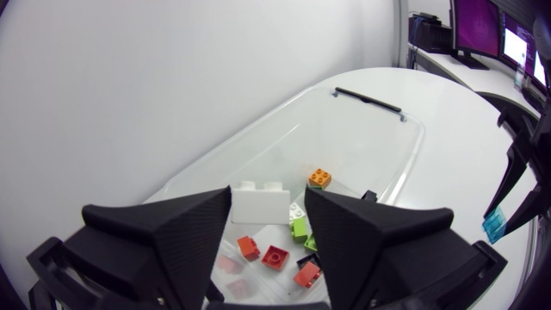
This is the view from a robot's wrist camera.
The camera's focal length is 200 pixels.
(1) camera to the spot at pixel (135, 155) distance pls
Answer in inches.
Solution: Roughly 15.0 inches from the viewpoint.
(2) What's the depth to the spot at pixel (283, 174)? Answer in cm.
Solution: 30.9 centimeters or so.
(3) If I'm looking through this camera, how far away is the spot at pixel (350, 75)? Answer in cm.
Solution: About 70.1 centimeters.
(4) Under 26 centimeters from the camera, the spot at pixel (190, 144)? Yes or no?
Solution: No
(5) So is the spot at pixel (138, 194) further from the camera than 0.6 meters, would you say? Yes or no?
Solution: No
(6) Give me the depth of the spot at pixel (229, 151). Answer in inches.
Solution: Looks like 9.1 inches.
